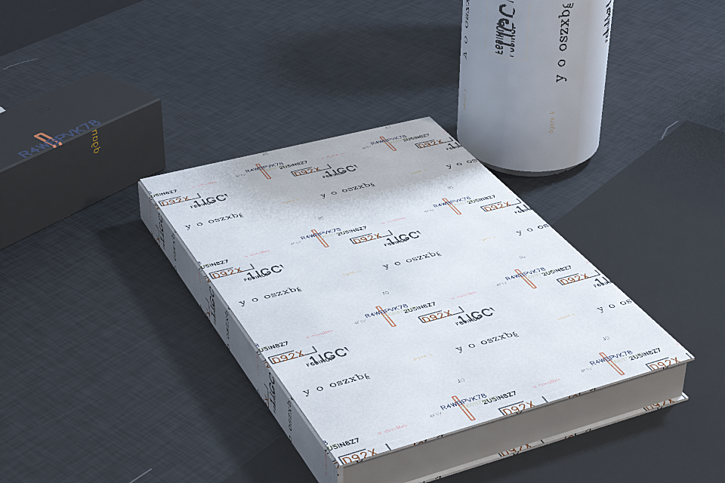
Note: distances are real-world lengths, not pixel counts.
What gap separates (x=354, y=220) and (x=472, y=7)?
0.379 ft

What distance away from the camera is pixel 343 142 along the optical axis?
679 mm

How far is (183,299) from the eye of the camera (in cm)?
60.8

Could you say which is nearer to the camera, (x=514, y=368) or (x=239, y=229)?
(x=514, y=368)

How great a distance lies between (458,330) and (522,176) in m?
0.156

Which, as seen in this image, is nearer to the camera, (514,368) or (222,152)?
(514,368)

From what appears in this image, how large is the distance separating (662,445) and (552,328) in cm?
5.9

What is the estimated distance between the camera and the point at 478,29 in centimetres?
66.5

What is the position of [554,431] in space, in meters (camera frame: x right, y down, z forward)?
(0.068, 0.067, 0.533)

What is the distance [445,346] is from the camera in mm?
549

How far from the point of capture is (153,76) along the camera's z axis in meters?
0.780

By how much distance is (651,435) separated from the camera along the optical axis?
53.6 cm

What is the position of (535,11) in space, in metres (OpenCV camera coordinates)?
(0.074, -0.098, 0.645)

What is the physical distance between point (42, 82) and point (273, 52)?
0.399 ft

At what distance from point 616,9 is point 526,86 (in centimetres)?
21.5

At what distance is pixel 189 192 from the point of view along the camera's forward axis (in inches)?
25.20

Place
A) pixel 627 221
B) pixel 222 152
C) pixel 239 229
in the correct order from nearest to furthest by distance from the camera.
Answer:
pixel 239 229
pixel 627 221
pixel 222 152

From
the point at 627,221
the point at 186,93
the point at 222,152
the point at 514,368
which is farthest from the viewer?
the point at 186,93

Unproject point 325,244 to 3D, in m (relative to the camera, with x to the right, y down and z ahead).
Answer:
(-0.015, 0.001, 0.606)

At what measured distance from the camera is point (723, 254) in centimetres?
63.8

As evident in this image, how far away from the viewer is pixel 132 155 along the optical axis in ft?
2.222

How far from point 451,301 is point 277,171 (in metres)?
0.121

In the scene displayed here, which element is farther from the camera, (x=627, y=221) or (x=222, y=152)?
(x=222, y=152)
